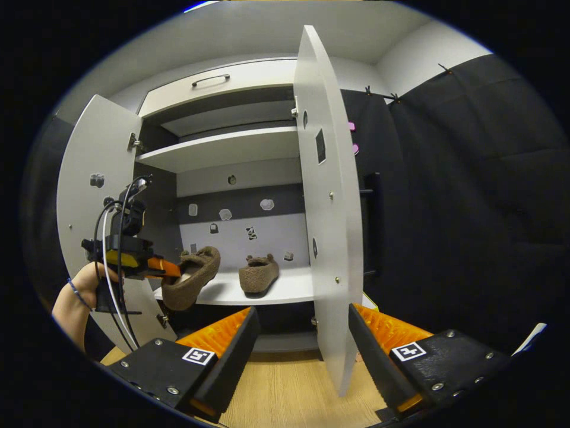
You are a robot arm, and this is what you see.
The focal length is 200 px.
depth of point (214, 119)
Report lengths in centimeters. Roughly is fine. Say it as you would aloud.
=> fifty-nine centimetres
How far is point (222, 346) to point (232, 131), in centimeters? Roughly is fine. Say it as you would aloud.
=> eighty centimetres
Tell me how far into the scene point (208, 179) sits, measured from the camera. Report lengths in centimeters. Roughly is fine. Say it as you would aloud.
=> seventy-one centimetres
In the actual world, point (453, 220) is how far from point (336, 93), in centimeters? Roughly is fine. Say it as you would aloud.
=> eighty-five centimetres
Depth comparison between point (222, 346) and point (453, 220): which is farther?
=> point (453, 220)
